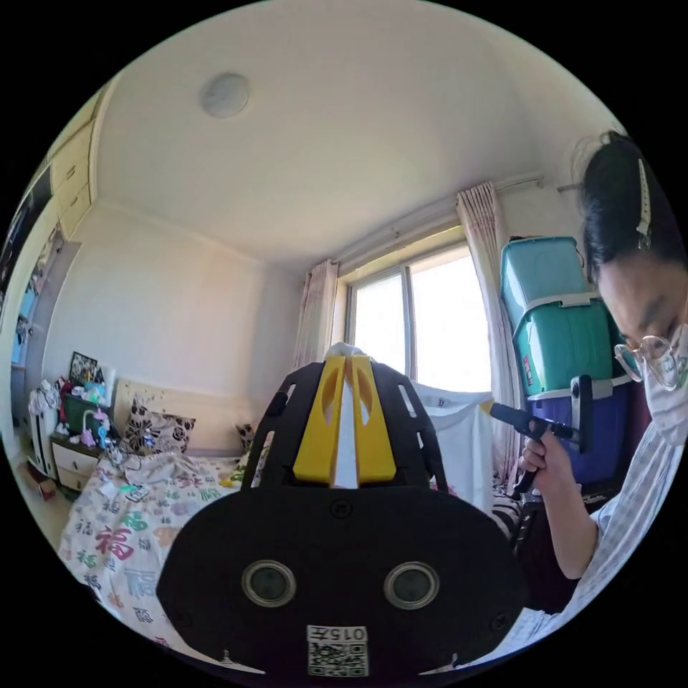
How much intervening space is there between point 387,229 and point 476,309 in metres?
1.335

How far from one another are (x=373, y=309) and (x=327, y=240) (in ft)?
3.439

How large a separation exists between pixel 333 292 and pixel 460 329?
1.516 meters

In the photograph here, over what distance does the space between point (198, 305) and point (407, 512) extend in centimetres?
265.1

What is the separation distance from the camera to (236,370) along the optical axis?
2219 millimetres

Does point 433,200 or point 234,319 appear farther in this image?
point 234,319

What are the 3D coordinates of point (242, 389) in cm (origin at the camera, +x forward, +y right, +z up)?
(224.0, -127.7, -45.9)

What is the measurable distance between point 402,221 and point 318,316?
144.3 cm

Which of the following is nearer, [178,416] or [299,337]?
[178,416]

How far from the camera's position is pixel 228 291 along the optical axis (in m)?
2.229

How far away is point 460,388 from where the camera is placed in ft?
4.681

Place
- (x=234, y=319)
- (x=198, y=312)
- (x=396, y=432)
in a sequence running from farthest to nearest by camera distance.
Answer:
(x=234, y=319), (x=198, y=312), (x=396, y=432)

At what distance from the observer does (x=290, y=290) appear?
2.922 metres

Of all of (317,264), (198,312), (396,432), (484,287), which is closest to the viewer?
(396,432)

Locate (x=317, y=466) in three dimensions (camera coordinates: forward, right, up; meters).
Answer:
(0.063, -0.010, -0.040)

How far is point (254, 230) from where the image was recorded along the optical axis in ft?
6.631

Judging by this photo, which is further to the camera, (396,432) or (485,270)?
(485,270)

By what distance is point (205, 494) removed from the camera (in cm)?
94.7

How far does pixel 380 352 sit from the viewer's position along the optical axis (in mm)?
2055

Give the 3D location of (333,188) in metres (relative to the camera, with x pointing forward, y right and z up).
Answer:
(1.562, -0.133, 1.572)

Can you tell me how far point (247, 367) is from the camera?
7.655 ft

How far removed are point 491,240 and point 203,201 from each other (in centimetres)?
276.3

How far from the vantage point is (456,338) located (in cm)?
154.6
